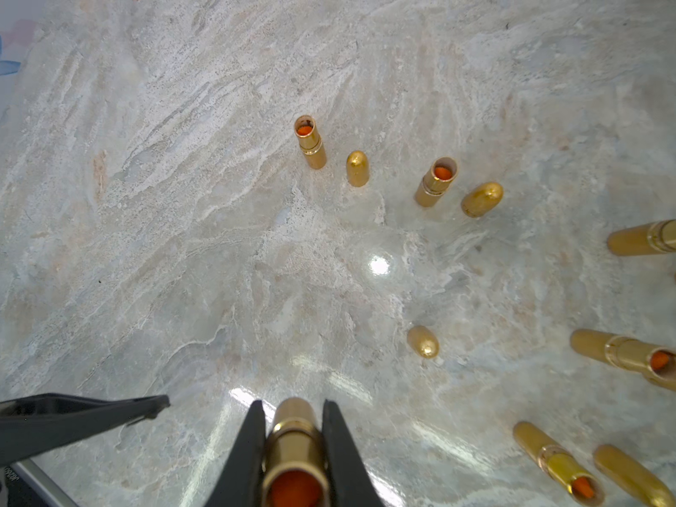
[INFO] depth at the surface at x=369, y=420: 24.2 cm.
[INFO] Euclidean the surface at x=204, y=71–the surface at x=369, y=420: 36.2 cm.
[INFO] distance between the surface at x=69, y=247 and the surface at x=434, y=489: 43.0 cm.
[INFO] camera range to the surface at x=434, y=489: 23.3 cm.
